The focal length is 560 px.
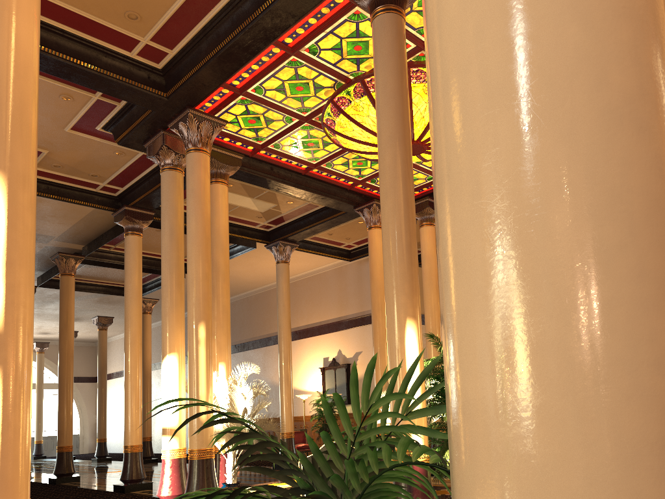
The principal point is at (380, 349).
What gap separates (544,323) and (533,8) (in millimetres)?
398

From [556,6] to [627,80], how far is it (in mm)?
127

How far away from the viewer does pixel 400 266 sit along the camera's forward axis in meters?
5.48

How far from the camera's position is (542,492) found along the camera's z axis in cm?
65

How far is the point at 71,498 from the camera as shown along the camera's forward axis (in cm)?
1083

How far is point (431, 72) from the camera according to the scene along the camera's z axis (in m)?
0.84

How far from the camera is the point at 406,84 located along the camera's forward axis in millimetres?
5776

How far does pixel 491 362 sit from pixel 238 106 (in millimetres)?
9328

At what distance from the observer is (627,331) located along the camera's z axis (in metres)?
0.65

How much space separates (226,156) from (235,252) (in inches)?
253

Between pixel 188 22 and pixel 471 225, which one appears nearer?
pixel 471 225

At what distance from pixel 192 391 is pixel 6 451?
5223 millimetres

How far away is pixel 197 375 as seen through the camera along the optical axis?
8.10 metres

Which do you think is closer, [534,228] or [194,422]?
[534,228]

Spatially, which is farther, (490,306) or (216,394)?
(216,394)

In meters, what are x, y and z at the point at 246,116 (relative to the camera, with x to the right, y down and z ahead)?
(-2.17, -3.79, 9.17)

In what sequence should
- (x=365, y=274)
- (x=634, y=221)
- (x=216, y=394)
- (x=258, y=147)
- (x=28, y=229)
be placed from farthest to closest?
(x=365, y=274)
(x=258, y=147)
(x=216, y=394)
(x=28, y=229)
(x=634, y=221)

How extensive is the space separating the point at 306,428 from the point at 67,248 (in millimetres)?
9080

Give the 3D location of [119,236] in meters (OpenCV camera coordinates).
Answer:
(-6.71, -2.93, 14.61)

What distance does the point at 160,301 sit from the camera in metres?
23.0

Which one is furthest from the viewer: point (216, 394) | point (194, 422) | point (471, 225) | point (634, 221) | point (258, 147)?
point (258, 147)

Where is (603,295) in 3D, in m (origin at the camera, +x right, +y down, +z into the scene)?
(0.26, -0.06, 0.65)

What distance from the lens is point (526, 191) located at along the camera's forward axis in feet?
2.26
